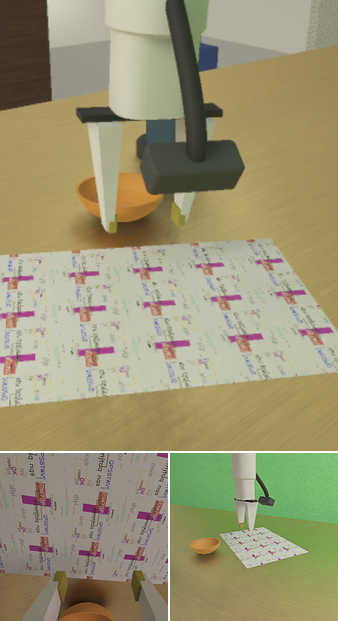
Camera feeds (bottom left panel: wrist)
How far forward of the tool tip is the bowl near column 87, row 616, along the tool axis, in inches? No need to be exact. Approximately 2 inches
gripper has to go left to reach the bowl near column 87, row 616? Yes
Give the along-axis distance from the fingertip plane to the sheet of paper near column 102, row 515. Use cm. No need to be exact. Approximately 5 centimeters
